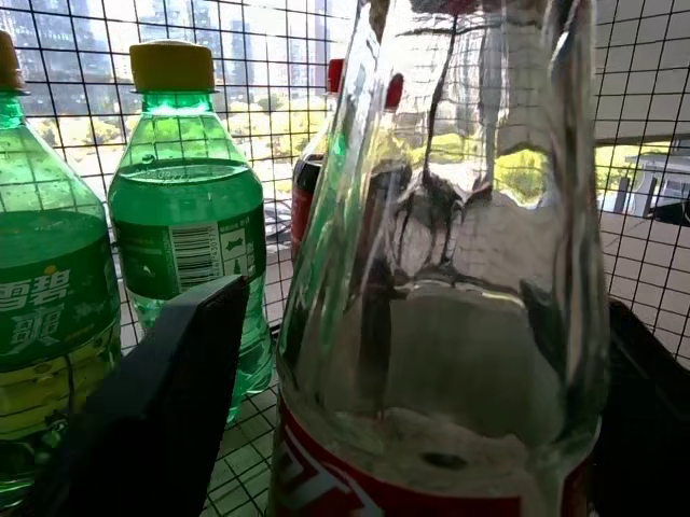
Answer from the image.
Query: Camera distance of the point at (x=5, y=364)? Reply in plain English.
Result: Somewhere near 5.1 inches.
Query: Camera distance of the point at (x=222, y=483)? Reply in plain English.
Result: Somewhere near 6.7 inches.
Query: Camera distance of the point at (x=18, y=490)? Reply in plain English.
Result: Somewhere near 5.9 inches.
